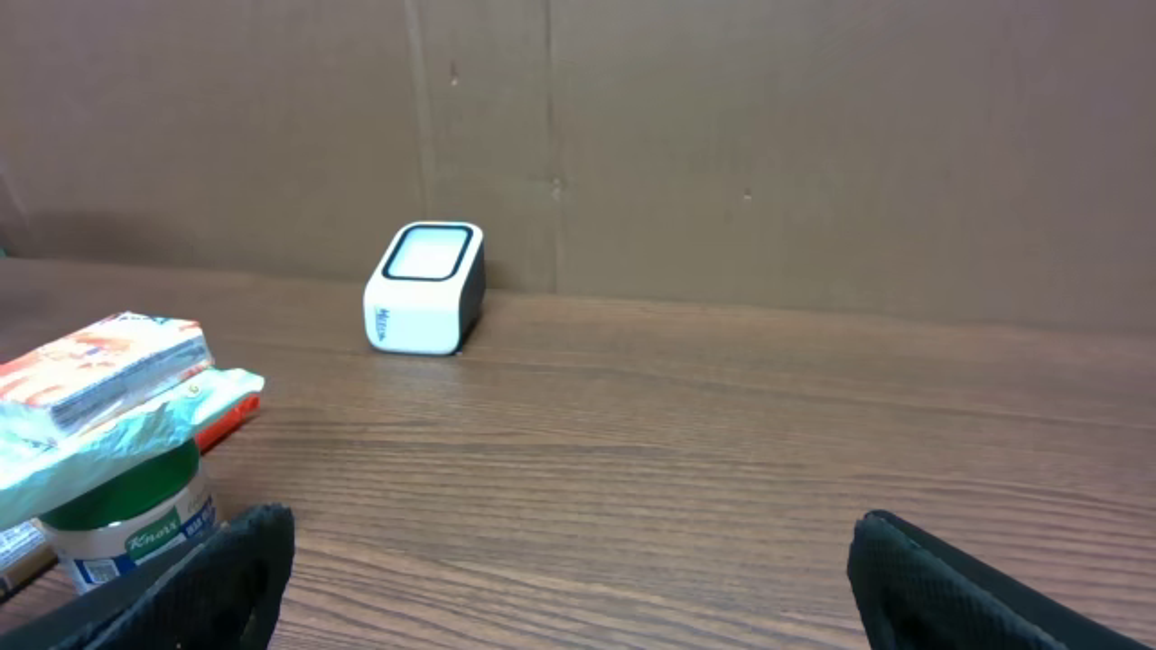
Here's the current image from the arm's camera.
Prompt: So how far away from us is the small white boxy scanner in this picture, in metres? No need to be exact.
Response: 0.52 m.

Prompt: Give me the width of the small white boxy scanner, please. (in metres) No need to be exact.
Response: 0.11 m.

